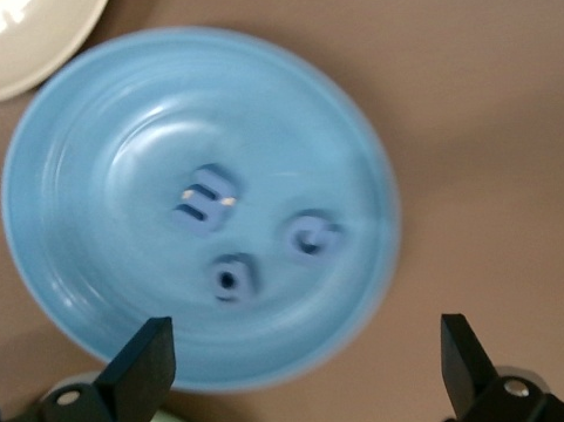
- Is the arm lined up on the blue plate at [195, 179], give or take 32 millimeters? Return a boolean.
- False
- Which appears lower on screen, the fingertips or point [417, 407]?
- Point [417, 407]
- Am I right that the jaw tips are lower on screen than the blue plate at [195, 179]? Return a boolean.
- True
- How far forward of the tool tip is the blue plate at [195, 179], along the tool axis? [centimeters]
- 9.0 centimeters
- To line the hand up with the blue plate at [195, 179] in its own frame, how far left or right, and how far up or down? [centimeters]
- Left 6.6 centimeters and up 3.8 centimeters
